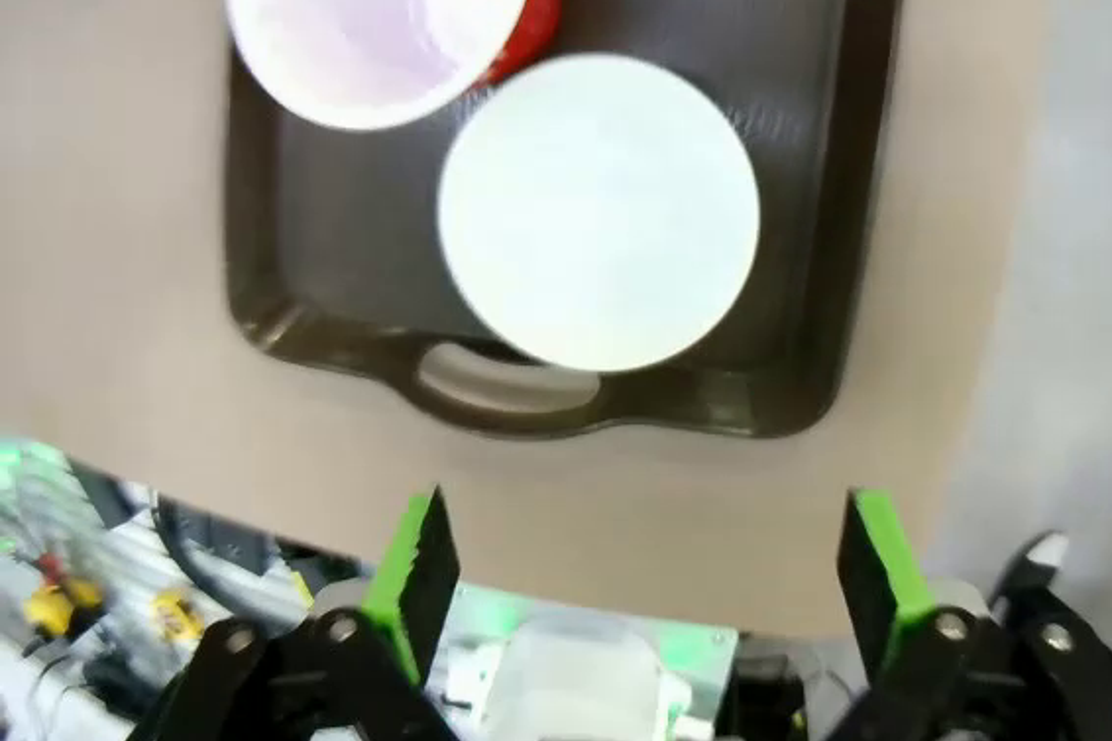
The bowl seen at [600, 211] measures 4.5 inches across.
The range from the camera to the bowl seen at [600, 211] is 9.9 inches.
